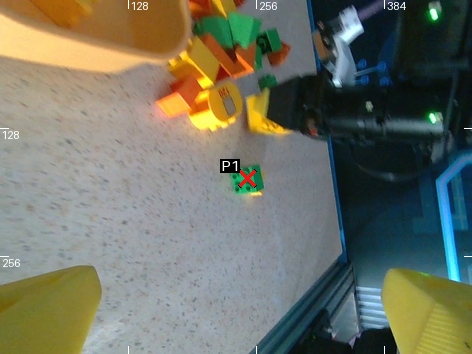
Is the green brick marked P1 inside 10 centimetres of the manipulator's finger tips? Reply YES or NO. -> NO
